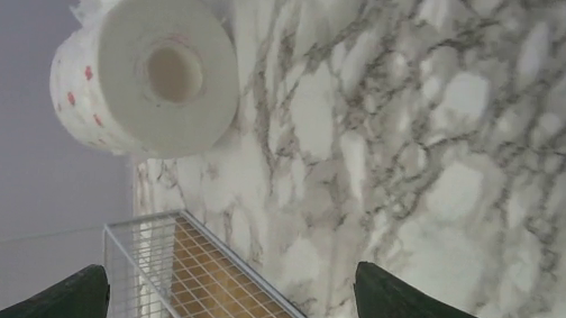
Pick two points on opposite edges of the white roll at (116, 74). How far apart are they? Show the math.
Real size ≈ 14.6 cm
Endpoints: (51, 74), (236, 74)
Apparent size = 236 - 51 = 185 px
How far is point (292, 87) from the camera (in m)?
0.290
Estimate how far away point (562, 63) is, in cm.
17.0
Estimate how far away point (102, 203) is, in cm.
53.7
